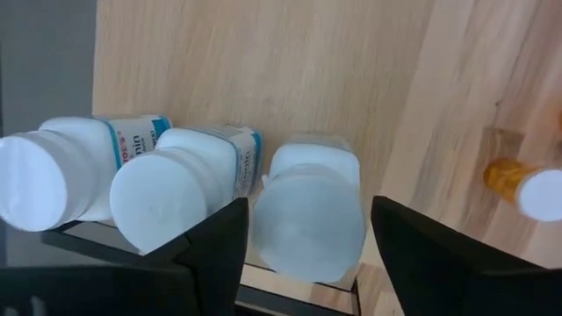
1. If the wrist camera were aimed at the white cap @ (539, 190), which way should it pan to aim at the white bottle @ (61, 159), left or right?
Left
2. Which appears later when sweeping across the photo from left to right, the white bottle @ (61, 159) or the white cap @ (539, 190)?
The white cap
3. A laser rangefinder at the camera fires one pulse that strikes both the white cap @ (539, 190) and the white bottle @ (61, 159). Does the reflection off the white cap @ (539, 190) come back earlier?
No
